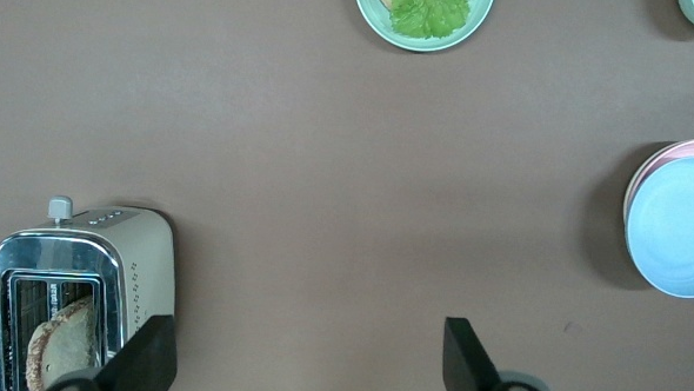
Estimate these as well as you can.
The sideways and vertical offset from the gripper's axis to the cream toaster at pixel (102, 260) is 251 millimetres to the left and 66 millimetres down.
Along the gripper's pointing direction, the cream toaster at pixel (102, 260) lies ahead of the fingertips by 335 millimetres.
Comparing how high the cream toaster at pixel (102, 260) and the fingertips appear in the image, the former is higher.
